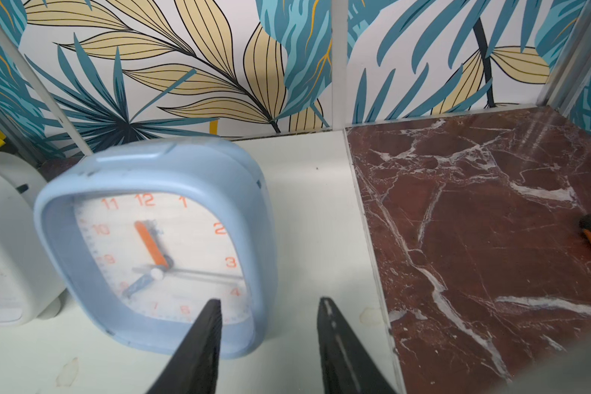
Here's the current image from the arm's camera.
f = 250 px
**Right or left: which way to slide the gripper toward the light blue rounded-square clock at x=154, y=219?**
Left

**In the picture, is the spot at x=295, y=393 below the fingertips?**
Yes

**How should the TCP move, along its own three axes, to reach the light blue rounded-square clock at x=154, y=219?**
Left: 4.6 cm, up: 2.7 cm and forward: 1.7 cm

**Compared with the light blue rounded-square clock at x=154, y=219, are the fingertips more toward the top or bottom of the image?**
Bottom

